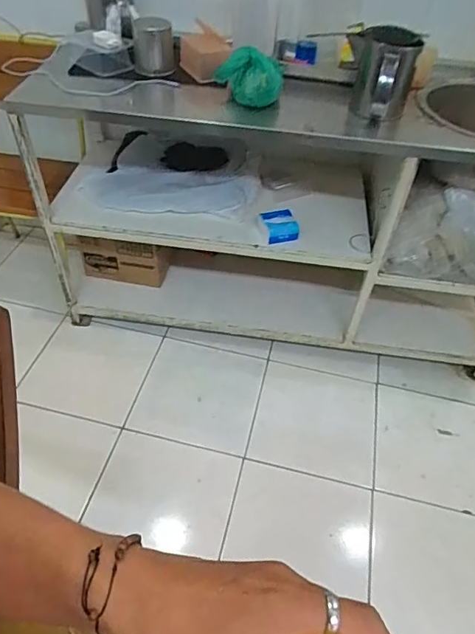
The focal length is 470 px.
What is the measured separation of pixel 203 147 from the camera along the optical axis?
1680 millimetres

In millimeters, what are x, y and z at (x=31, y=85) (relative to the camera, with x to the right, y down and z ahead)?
(-565, -634, 1292)

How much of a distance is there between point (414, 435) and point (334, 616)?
4.805 ft

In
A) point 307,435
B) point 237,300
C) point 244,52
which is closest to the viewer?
point 244,52

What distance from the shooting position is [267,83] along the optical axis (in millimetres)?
1184

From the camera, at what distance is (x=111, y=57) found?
136.3 cm

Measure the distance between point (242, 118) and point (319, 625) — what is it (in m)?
1.225

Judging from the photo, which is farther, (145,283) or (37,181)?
(145,283)

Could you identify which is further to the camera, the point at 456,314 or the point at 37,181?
the point at 456,314

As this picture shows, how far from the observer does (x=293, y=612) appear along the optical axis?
0.779 ft

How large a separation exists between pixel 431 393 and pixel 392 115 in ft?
3.159

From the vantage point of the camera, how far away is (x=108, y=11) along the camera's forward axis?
1.345 meters

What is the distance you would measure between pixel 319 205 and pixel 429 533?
1056 mm

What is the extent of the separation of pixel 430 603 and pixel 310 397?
2.225 feet

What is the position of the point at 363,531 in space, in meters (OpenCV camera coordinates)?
(0.378, 0.639, 1.409)

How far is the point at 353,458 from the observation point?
152.2cm

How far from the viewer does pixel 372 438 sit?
157.2 cm

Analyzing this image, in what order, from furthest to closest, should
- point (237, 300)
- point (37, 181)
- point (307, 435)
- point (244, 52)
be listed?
point (237, 300) > point (307, 435) > point (37, 181) > point (244, 52)

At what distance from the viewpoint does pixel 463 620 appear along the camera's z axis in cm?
123.3

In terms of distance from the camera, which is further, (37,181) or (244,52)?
(37,181)

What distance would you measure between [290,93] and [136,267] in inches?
32.29

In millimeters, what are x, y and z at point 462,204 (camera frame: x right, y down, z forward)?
(639, -319, 1342)

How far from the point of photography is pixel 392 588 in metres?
1.300
